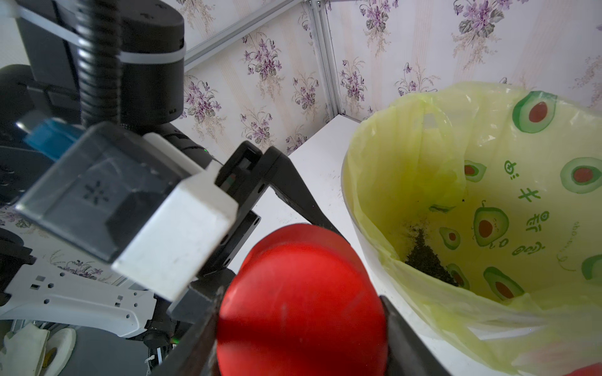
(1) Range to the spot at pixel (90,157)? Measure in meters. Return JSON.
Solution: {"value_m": 0.063}
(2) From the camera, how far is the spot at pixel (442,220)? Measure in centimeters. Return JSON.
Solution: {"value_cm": 41.5}
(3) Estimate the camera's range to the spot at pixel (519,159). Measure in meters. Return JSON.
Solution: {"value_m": 0.270}
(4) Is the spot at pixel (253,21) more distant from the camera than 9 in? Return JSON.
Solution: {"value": true}
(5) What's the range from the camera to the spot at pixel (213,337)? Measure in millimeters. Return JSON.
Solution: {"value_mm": 76}
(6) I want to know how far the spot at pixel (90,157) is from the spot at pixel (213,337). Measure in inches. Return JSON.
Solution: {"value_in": 2.7}
